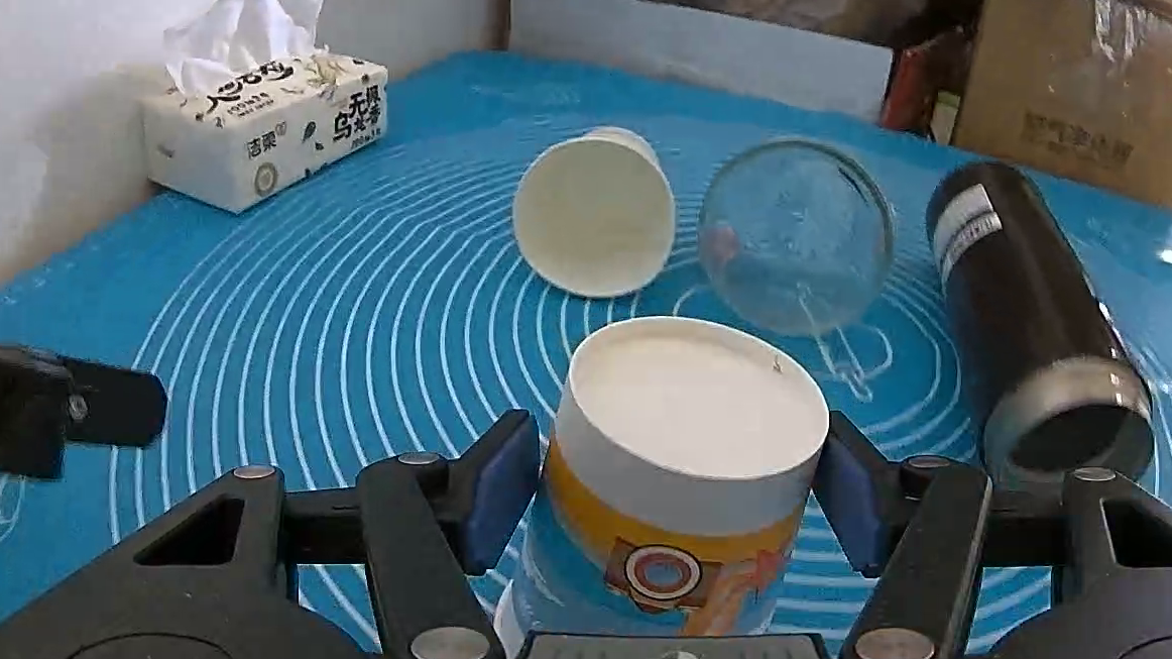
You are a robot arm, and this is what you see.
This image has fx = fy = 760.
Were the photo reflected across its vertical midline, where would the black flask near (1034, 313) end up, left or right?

left

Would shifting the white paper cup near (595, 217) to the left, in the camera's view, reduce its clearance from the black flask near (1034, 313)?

no

